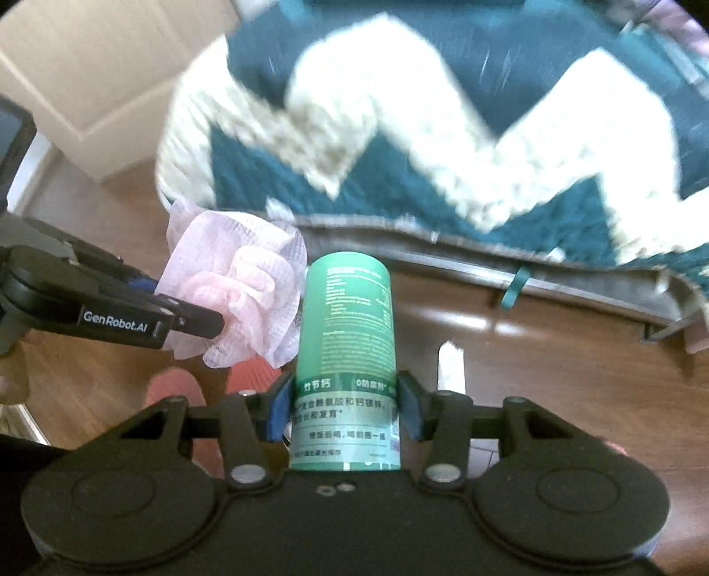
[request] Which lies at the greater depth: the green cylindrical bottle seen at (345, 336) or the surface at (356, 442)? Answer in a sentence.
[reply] Comparing the surface at (356, 442) and the green cylindrical bottle seen at (345, 336), the more distant object is the green cylindrical bottle seen at (345, 336).
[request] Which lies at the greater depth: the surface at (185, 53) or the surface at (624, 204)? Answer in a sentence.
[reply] Comparing the surface at (624, 204) and the surface at (185, 53), the more distant object is the surface at (185, 53).
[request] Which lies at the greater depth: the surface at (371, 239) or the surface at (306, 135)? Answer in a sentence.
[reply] Comparing the surface at (306, 135) and the surface at (371, 239), the more distant object is the surface at (371, 239).
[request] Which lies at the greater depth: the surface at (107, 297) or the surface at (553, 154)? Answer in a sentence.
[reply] Comparing the surface at (553, 154) and the surface at (107, 297), the more distant object is the surface at (553, 154).
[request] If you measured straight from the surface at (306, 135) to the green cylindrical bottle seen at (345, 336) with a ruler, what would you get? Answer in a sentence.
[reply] Taking depth into account, the surface at (306, 135) and the green cylindrical bottle seen at (345, 336) are 6.4 inches apart.
